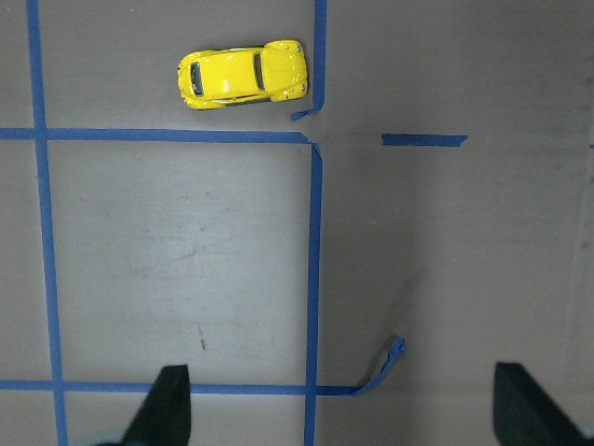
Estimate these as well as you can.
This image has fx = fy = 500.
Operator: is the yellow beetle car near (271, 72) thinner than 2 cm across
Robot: no
